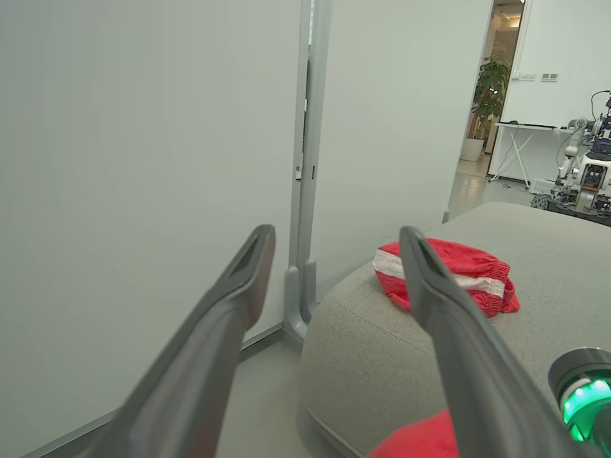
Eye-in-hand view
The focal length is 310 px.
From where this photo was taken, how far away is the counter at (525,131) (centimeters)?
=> Around 316.2 centimeters.
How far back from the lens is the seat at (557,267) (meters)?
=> It's roughly 0.586 meters from the lens.
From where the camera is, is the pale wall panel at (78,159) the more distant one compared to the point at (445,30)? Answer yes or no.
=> No.
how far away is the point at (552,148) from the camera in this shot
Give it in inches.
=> The depth is 117.9 inches.
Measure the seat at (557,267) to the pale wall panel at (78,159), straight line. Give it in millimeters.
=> I get 851 millimeters.
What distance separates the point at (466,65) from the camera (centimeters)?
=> That's 117.9 centimeters.
